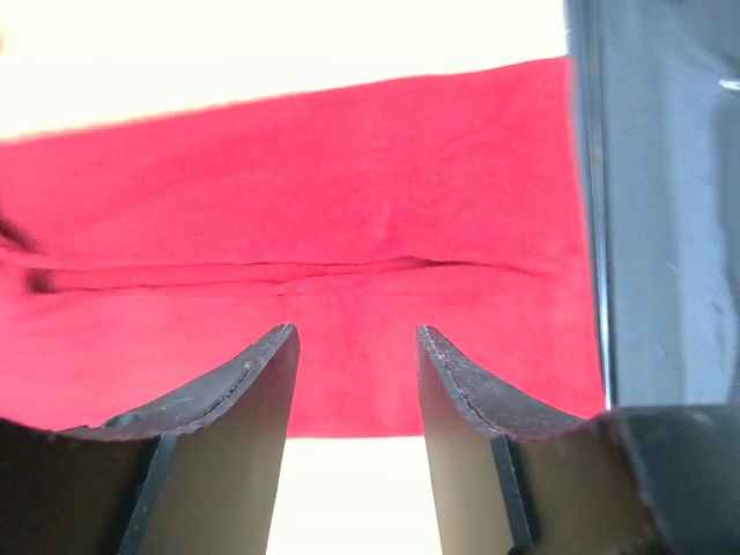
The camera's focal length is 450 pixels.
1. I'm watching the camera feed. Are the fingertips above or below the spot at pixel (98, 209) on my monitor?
Below.
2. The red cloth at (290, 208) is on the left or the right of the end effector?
Left.
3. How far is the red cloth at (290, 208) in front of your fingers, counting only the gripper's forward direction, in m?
0.154m.
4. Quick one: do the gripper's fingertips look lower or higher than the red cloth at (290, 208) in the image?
Lower.
